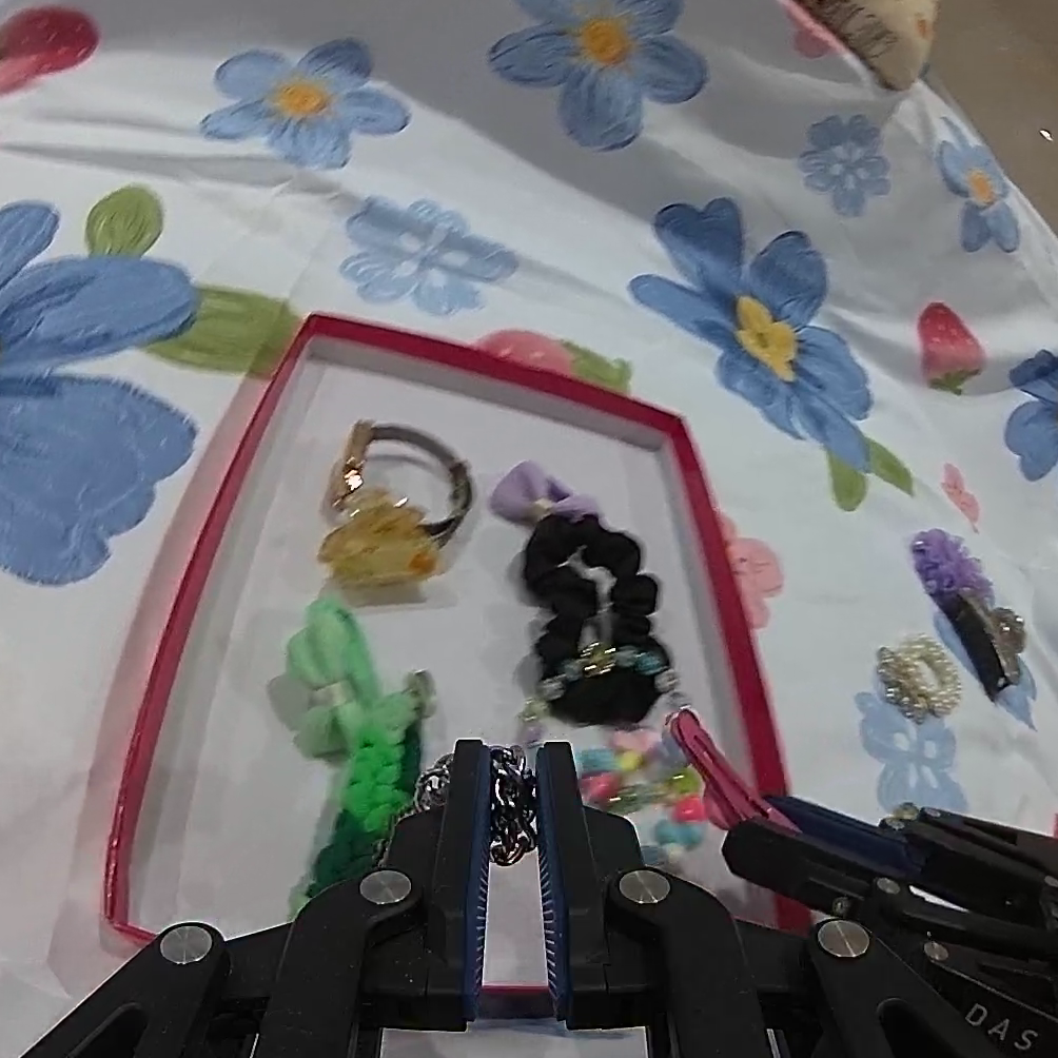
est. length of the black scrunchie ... 8 centimeters
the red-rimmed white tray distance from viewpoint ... 17 centimeters
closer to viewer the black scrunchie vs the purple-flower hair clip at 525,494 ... The black scrunchie
